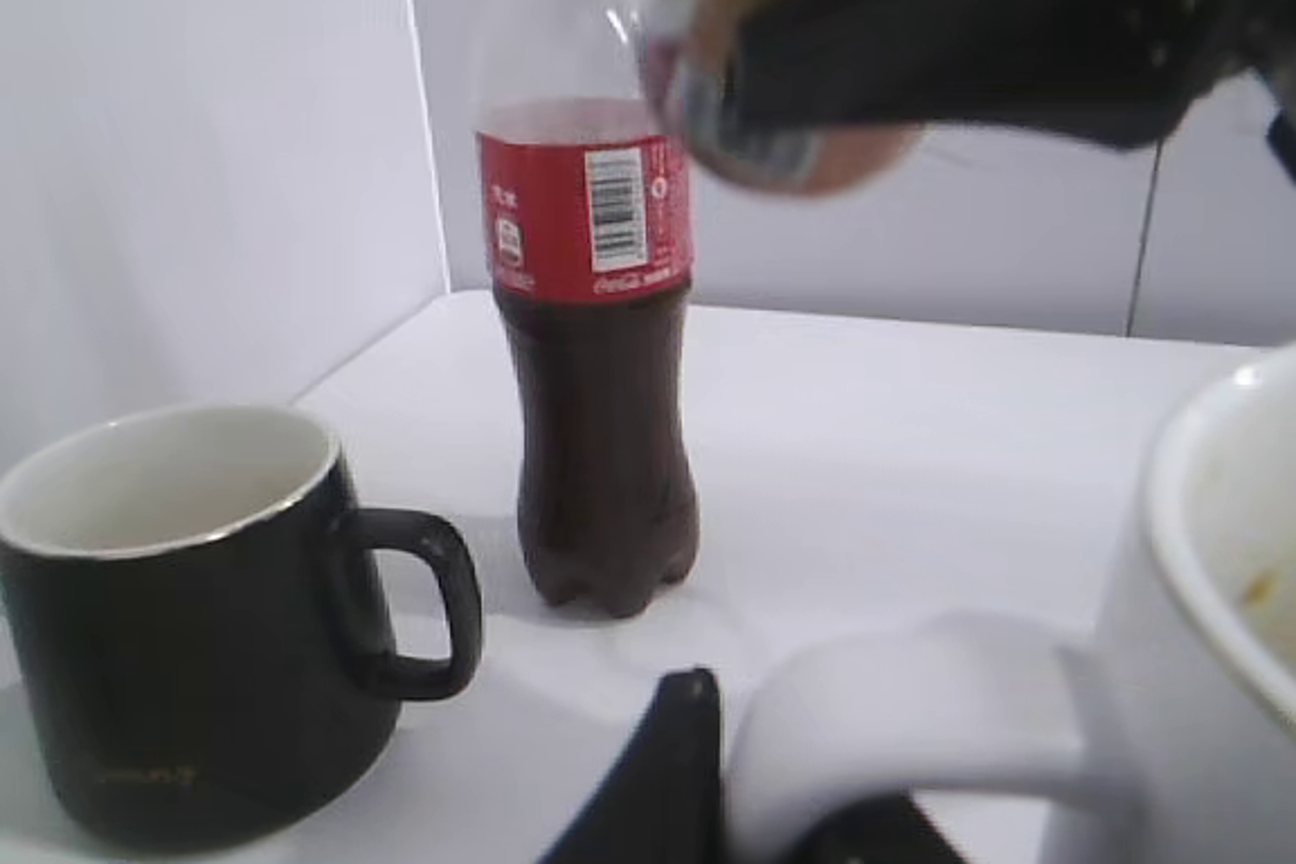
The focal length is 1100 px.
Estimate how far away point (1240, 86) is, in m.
0.545
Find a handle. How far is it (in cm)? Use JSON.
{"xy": [417, 534], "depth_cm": 27.7}
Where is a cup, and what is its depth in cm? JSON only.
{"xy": [217, 680], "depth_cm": 26.1}
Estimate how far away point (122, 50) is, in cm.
40.0
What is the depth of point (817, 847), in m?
0.084
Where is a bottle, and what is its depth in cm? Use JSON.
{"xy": [588, 185], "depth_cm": 29.7}
